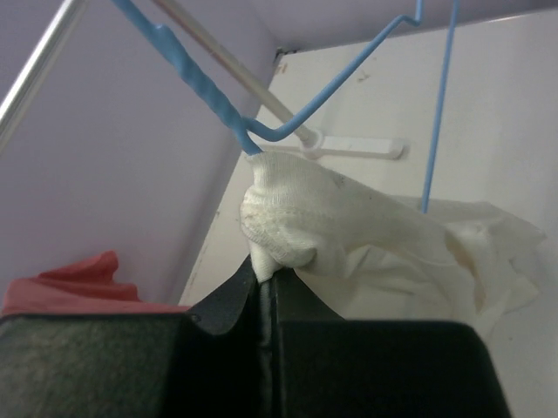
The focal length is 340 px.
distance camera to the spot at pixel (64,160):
56 centimeters
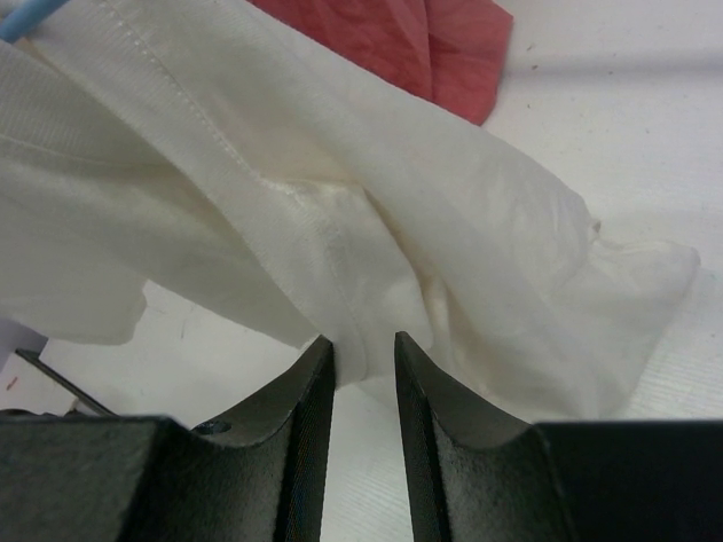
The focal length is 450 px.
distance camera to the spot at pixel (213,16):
11 centimeters
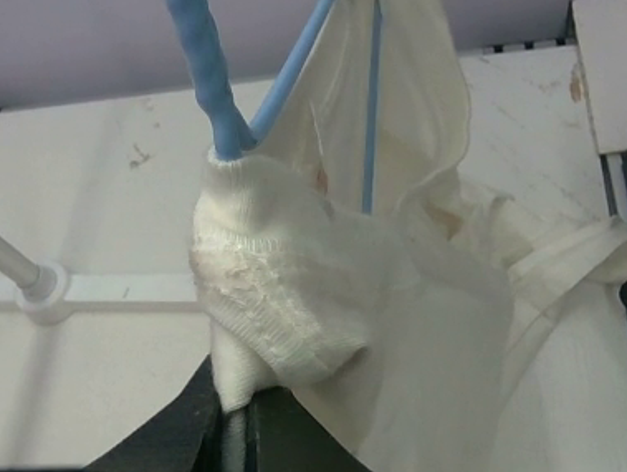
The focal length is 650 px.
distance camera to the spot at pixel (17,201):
69 centimeters
